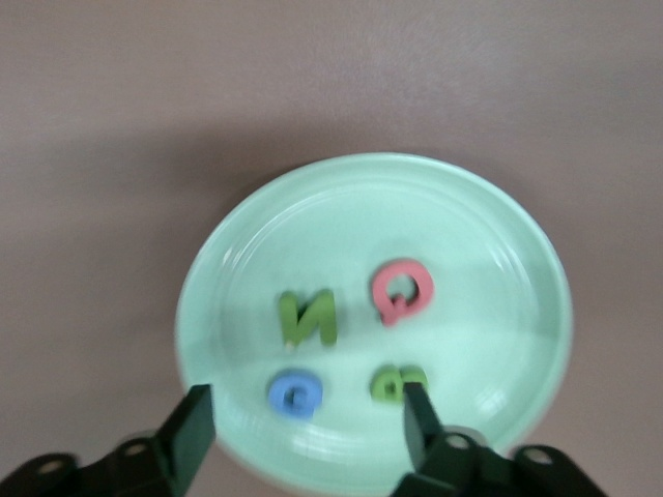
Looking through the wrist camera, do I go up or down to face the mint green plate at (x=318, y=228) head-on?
Up
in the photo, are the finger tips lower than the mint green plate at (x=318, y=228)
Yes
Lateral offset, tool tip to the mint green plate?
0.4 cm to the right
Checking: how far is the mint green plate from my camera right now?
Roughly 20.4 cm
